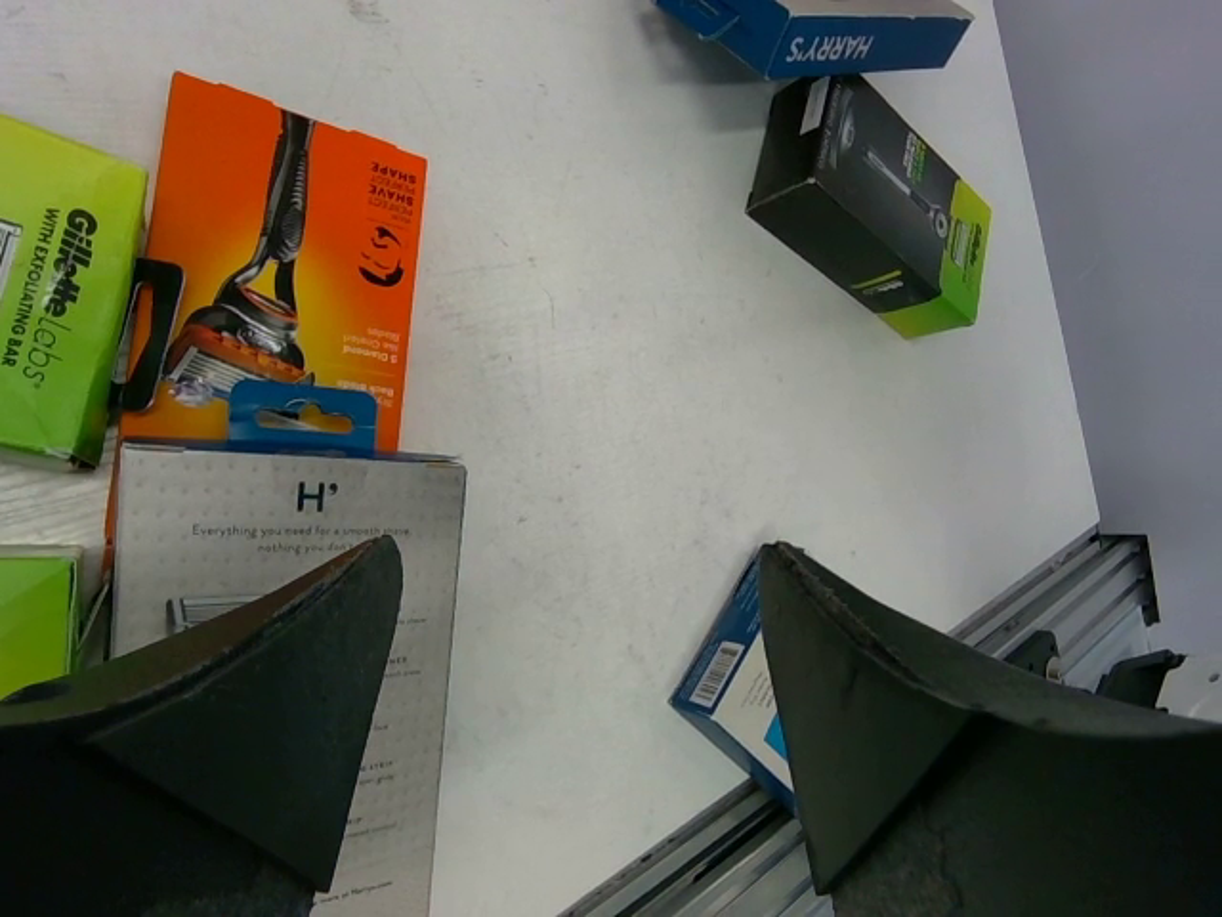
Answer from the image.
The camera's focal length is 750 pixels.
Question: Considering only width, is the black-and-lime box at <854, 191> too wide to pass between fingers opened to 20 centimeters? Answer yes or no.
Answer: No.

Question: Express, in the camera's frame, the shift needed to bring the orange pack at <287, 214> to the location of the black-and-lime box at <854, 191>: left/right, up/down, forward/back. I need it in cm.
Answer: Right: 27.6 centimeters / up: 6.8 centimeters / forward: 16.0 centimeters.

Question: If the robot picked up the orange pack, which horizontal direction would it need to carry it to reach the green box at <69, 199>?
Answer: Left.

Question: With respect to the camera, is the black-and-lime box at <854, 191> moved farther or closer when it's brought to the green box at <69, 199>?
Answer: Closer.

